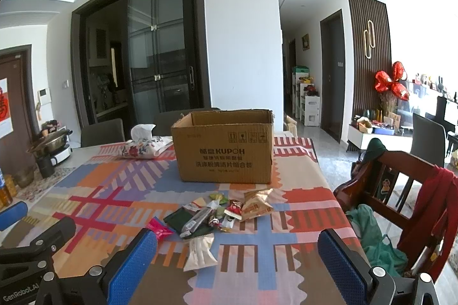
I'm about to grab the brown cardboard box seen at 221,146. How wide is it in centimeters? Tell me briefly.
Around 23.0 centimeters, I'd say.
